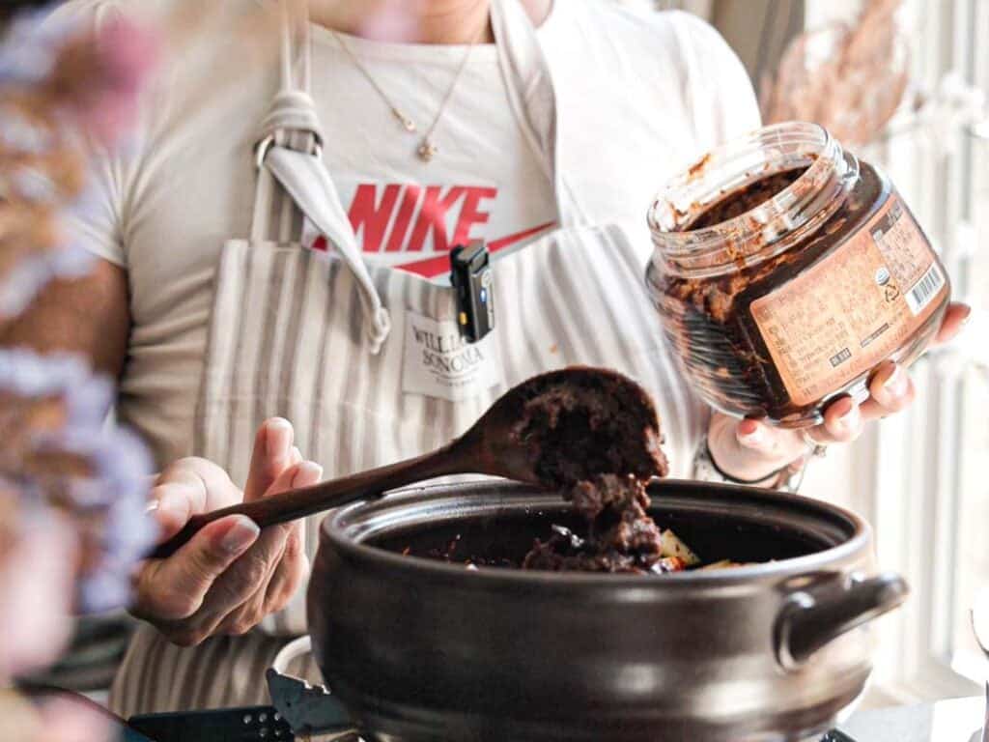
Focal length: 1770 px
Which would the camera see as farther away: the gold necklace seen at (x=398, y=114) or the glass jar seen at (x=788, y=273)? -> My answer is the gold necklace.
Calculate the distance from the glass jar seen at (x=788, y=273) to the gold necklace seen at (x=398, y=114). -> approx 34.9 centimeters
